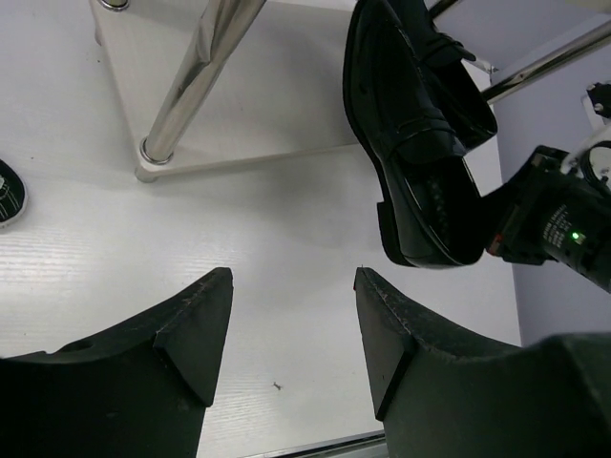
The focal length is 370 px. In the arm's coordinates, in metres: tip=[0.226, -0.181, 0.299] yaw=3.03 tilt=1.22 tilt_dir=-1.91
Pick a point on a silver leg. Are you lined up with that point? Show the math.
Silver leg: at (225, 19)
Going straight down, the gripper lands at: (156, 312)
Gap right in the image ≈ -0.026 m (as if seen from straight overhead; perspective puts the point's pixel right of the landing spot)
Gap up in the image ≈ 0.138 m
Image right, in the arm's axes = (cos(yaw), sin(yaw)) = (cos(3.03), sin(3.03)) = (-0.994, 0.111)
Image up, in the arm's axes = (-sin(yaw), cos(yaw)) = (-0.111, -0.994)
Move = gap right × image right + gap up × image up = -0.026 × (-0.994, 0.111) + 0.138 × (-0.111, -0.994) = (0.011, -0.140) m
Target = tip + move = (0.226, -0.181) + (0.011, -0.140) = (0.237, -0.321) m
Length of the move = √(0.011² + (-0.140)²) = 0.140 m
Lined up (within 0.02 m)? 0.140 ≥ 0.02, so no
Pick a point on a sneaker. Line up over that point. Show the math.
Sneaker: at (13, 195)
Going straight down, the gripper lands at: (156, 312)
Gap right in the image ≈ -0.130 m
Gap up in the image ≈ 0.090 m
Image right, in the arm's axes = (cos(yaw), sin(yaw)) = (cos(3.03), sin(3.03)) = (-0.994, 0.111)
Image up, in the arm's axes = (-sin(yaw), cos(yaw)) = (-0.111, -0.994)
Move = gap right × image right + gap up × image up = -0.130 × (-0.994, 0.111) + 0.090 × (-0.111, -0.994) = (0.119, -0.104) m
Target = tip + move = (0.226, -0.181) + (0.119, -0.104) = (0.345, -0.285) m
Length of the move = √(0.119² + (-0.104)²) = 0.158 m
Lined up to begin with (within 0.02 m)? 0.158 ≥ 0.02, so no
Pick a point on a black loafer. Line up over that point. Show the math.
Black loafer: at (414, 150)
Going straight down, the gripper lands at: (156, 312)
Gap right in the image ≈ 0.193 m
Gap up in the image ≈ 0.151 m
Image right, in the arm's axes = (cos(yaw), sin(yaw)) = (cos(3.03), sin(3.03)) = (-0.994, 0.111)
Image up, in the arm's axes = (-sin(yaw), cos(yaw)) = (-0.111, -0.994)
Move = gap right × image right + gap up × image up = 0.193 × (-0.994, 0.111) + 0.151 × (-0.111, -0.994) = (-0.209, -0.129) m
Target = tip + move = (0.226, -0.181) + (-0.209, -0.129) = (0.017, -0.310) m
Length of the move = √((-0.209)² + (-0.129)²) = 0.246 m
Lined up to begin with (within 0.02 m)? 0.246 ≥ 0.02, so no
